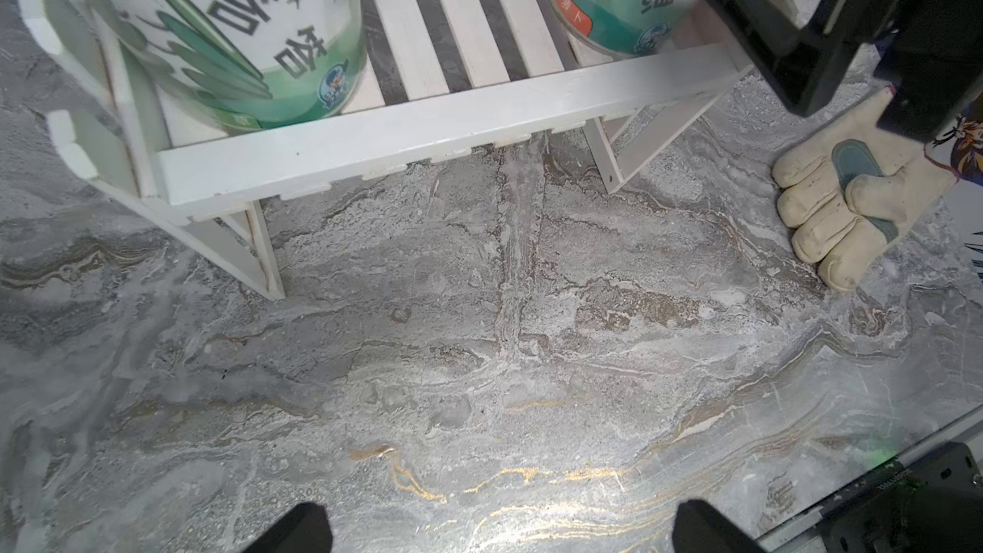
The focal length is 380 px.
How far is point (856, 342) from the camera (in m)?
0.378
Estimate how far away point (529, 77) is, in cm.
19.2
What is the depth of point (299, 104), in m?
0.142
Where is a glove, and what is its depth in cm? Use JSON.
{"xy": [859, 181], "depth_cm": 39.6}
